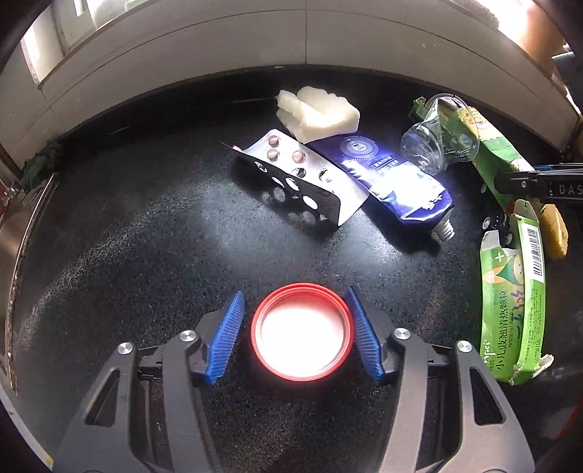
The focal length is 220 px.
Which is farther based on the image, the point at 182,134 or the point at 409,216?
the point at 182,134

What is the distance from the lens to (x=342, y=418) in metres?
0.09

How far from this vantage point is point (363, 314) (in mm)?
94

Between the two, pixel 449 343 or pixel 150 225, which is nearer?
pixel 449 343

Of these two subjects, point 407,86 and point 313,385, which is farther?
point 407,86

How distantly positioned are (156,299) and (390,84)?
31.9 centimetres

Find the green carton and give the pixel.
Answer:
[514,309]

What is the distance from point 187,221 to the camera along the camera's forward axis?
0.501ft

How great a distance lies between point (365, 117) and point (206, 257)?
0.696 ft

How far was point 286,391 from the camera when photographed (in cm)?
10.0

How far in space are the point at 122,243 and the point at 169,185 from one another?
0.07 meters

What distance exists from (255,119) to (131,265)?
18.4cm

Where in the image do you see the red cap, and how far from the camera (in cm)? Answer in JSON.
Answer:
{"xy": [302, 331], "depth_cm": 11.0}

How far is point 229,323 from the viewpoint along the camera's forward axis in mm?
94

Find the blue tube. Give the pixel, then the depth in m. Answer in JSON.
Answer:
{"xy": [394, 181], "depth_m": 0.144}

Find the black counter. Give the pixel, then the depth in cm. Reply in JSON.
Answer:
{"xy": [127, 254], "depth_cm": 14.0}

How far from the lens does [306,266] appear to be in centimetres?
13.5

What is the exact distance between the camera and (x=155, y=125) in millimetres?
227

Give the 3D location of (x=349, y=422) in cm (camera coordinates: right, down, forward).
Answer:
(3.1, 10.4, 8.9)

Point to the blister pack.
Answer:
(302,178)

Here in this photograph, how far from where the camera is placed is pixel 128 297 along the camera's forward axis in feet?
0.41

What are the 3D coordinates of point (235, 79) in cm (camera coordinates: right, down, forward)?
(-6.6, -18.2, 20.8)
